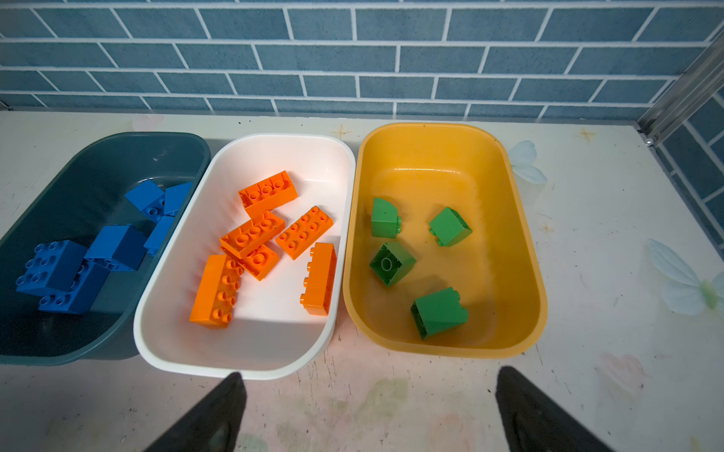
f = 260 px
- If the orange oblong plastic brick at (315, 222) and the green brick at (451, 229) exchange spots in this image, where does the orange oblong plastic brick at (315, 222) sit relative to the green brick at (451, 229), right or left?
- Right
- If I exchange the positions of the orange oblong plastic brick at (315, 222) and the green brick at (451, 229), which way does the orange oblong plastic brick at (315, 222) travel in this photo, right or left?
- Right
